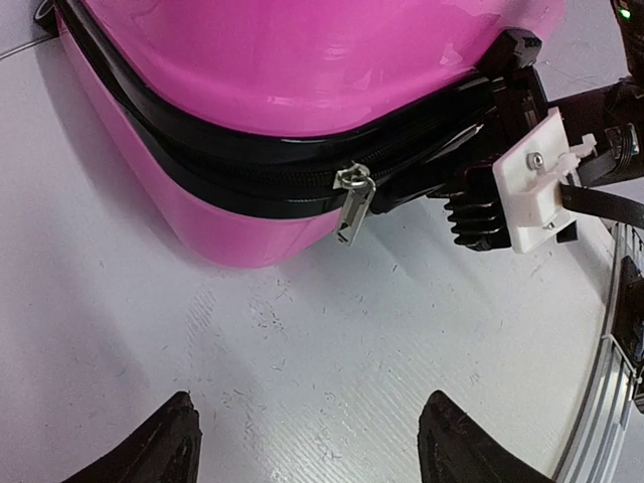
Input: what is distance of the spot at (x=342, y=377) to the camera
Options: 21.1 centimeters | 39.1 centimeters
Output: 21.1 centimeters
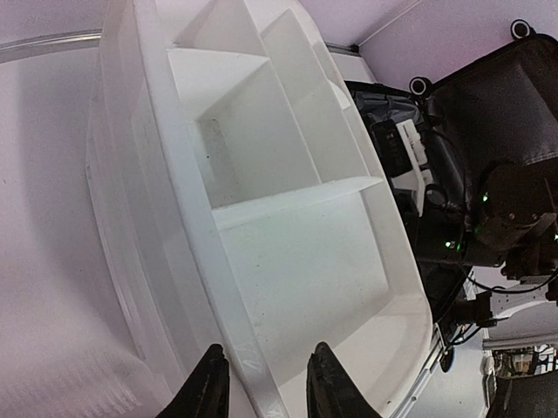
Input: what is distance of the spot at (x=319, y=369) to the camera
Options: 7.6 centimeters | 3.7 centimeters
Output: 7.6 centimeters
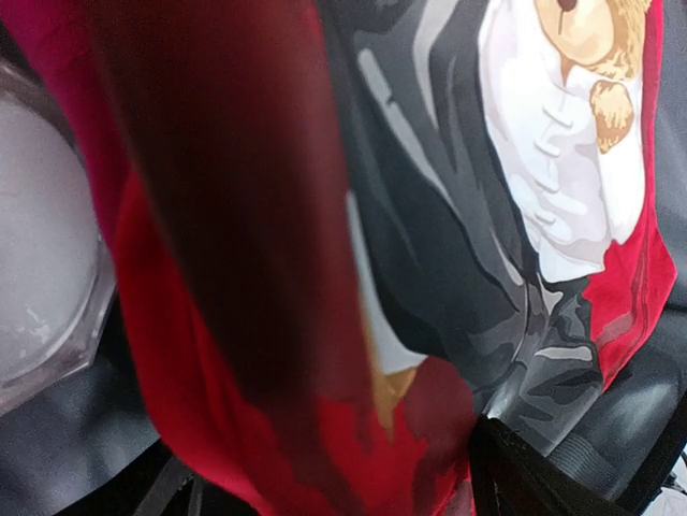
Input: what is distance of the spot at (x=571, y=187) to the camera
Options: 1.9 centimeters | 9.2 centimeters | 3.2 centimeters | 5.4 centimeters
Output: 9.2 centimeters
